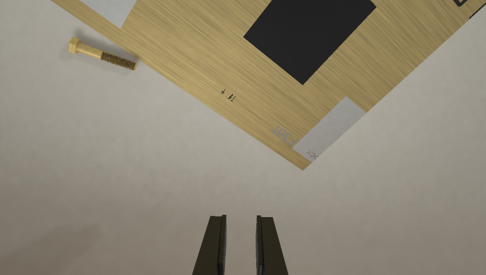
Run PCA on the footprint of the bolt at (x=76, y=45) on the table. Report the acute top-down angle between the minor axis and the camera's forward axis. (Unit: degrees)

roughly 22 degrees

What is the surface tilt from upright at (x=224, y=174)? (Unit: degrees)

roughly 90 degrees

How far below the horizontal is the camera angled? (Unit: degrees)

roughly 58 degrees

